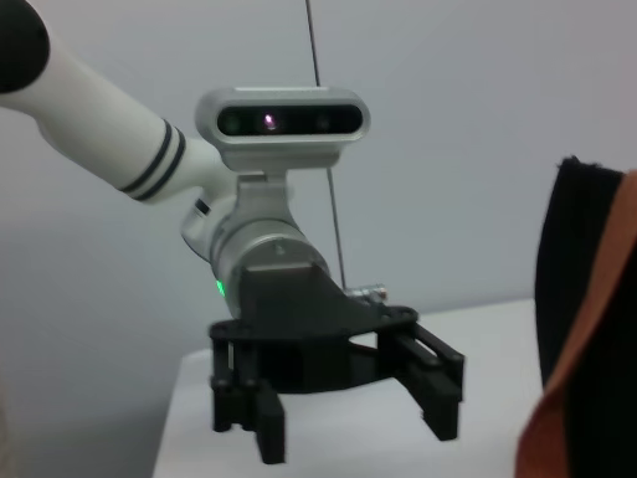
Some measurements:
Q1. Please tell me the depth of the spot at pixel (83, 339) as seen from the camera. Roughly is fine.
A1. about 854 millimetres

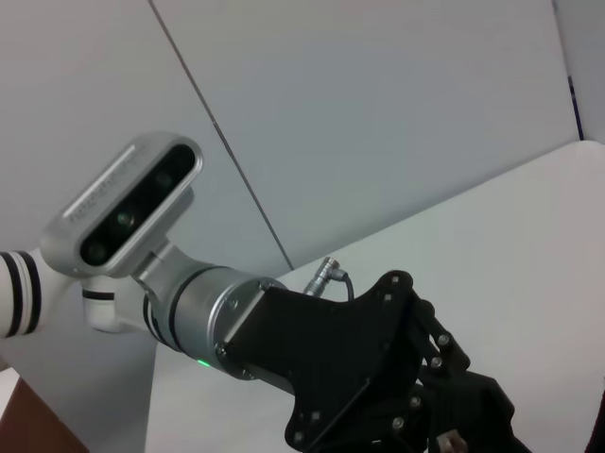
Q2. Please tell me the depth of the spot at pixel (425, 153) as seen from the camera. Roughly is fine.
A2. about 733 millimetres

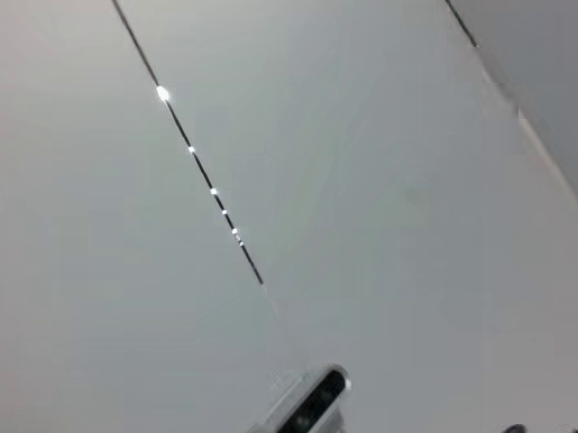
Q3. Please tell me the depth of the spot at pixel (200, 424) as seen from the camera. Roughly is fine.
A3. about 847 millimetres

